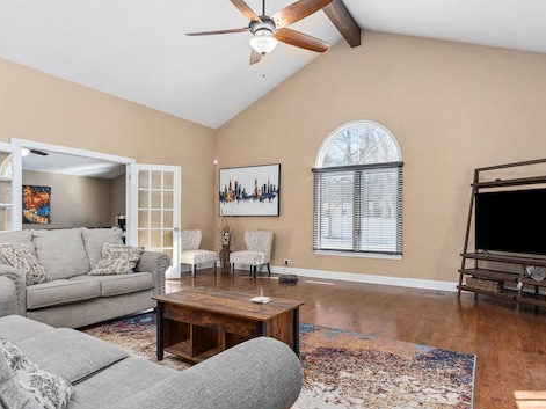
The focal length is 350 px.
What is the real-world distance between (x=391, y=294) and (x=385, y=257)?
858mm

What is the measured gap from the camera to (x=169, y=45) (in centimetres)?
486

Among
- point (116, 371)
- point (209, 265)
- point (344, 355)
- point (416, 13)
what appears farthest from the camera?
point (209, 265)

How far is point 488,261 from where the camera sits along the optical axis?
438 cm

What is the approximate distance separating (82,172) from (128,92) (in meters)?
4.41

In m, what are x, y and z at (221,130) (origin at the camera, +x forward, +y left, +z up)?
(7.33, 1.04, 1.52)

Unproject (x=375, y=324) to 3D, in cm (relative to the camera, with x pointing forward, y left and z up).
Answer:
(338, -101, -119)

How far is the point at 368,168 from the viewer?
5652 millimetres

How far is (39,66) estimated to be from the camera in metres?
4.58

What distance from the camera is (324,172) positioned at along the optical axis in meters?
6.07

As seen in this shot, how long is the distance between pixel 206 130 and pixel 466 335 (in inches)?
229

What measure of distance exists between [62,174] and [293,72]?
6.30m

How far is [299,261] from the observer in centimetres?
620

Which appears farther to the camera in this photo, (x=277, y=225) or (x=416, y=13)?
(x=277, y=225)

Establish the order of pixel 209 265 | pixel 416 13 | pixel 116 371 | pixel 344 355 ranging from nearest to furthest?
pixel 116 371, pixel 344 355, pixel 416 13, pixel 209 265

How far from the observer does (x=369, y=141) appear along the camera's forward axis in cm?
576

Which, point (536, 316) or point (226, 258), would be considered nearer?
point (536, 316)

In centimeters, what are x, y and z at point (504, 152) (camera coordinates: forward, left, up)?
(459, -310, 69)

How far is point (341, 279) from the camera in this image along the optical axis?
5751 millimetres

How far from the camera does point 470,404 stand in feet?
6.30

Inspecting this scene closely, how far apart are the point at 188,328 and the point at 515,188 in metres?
4.34

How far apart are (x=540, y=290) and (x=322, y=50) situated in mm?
3983

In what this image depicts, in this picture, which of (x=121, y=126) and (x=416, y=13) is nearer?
(x=416, y=13)
